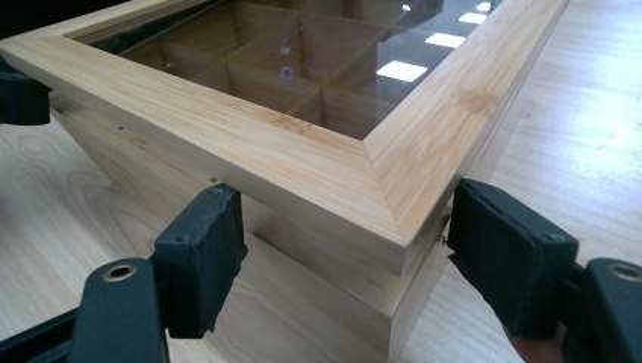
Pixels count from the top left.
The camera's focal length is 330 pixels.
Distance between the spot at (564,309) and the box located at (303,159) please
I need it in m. Approximately 0.063 m.
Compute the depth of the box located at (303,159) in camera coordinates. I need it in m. Approximately 0.080 m.
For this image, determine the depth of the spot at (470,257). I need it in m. Approximately 0.084 m.
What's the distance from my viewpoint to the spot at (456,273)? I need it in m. Approximately 0.166 m.
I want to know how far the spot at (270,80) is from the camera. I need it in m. Approximately 0.177 m.
